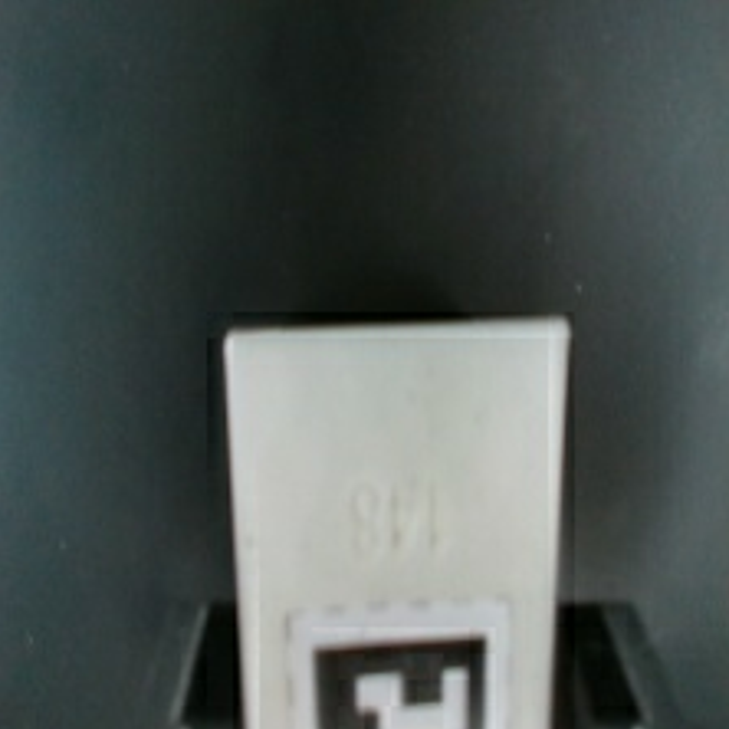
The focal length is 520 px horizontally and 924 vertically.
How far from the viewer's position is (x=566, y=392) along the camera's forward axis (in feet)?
0.303

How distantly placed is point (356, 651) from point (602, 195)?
0.196 ft

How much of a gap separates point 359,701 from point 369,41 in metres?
0.055

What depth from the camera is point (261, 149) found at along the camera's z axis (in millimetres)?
83

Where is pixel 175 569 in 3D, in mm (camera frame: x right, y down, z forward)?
(-34, 21, 95)

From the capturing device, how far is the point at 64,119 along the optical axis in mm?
82

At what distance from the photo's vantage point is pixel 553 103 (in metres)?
0.084

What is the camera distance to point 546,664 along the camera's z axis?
0.061 meters

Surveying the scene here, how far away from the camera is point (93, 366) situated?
88mm

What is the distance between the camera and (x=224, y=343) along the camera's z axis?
88mm

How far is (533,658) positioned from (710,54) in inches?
2.54

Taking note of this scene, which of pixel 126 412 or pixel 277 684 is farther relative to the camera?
pixel 126 412

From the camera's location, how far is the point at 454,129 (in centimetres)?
8.4

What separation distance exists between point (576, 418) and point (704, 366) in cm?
2.3

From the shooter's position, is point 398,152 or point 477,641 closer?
point 477,641

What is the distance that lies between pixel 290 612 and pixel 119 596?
0.051 metres

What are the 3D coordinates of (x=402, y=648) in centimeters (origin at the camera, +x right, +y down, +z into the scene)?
(0.4, 1.9, 6.1)

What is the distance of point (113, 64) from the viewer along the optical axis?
81 millimetres

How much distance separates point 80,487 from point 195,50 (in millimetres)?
47

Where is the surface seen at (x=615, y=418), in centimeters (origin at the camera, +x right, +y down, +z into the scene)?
(4.5, 0.6, 9.4)

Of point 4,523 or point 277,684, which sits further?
point 4,523
